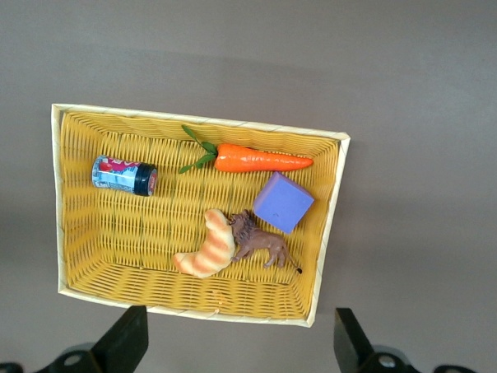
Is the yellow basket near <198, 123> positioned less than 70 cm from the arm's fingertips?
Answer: Yes.
